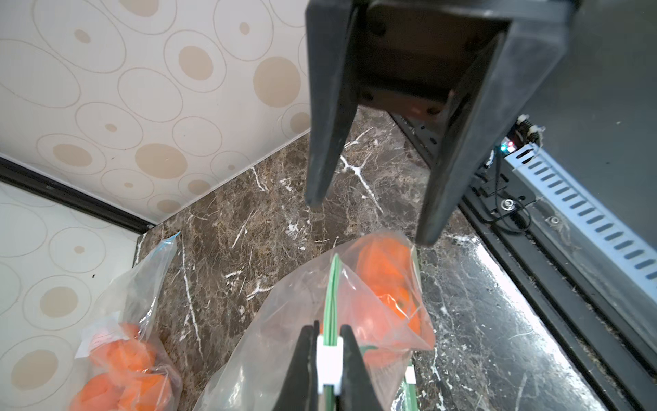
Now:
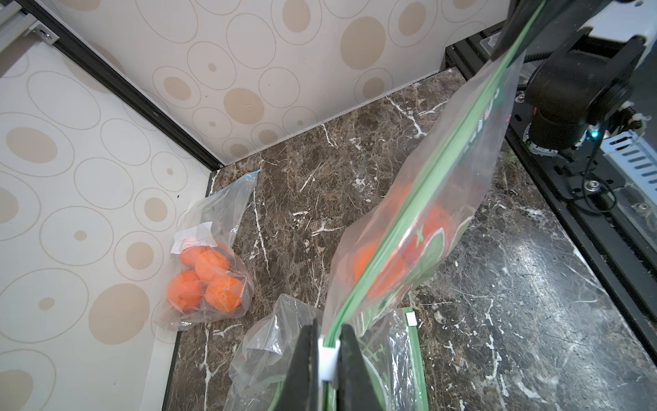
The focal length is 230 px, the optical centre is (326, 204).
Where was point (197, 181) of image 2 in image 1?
[121, 250]
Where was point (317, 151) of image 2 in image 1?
[248, 198]
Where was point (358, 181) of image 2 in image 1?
[291, 227]
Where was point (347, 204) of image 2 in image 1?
[281, 256]
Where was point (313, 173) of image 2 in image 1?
[245, 224]
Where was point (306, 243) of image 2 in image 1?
[241, 309]
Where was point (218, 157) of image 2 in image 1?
[145, 217]
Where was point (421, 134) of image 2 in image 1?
[348, 167]
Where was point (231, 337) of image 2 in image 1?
out of view
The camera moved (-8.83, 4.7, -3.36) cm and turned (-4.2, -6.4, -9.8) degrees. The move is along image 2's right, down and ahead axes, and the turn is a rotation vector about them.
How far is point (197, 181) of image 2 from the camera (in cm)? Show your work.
Same point in image 1: (121, 250)
Lens distortion: small
Without the rotation = (121, 250) rotated by (4.2, 6.4, 9.8) degrees = (161, 199)
Shift in x = 161 - 197 = -36 px
Pixels from centre = 161 - 326 = -165 px
Depth = (focal length · move right - pixels from centre · move ahead) / shift = (230 · (-8.83) - (-165) · (-3.36)) / (-36) = (-2030.9 - 554.4) / (-36) = -2585.3 / (-36) = 71.8 cm
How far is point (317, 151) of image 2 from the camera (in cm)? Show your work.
Same point in image 1: (248, 198)
Lens distortion: small
Without the rotation = (248, 198) rotated by (4.2, 6.4, 9.8) degrees = (279, 171)
Shift in x = 279 - 317 = -38 px
Pixels from centre = 279 - 326 = -47 px
Depth = (focal length · move right - pixels from centre · move ahead) / shift = (230 · (-8.83) - (-47) · (-3.36)) / (-38) = (-2030.9 - 157.92) / (-38) = -2188.82 / (-38) = 57.6 cm
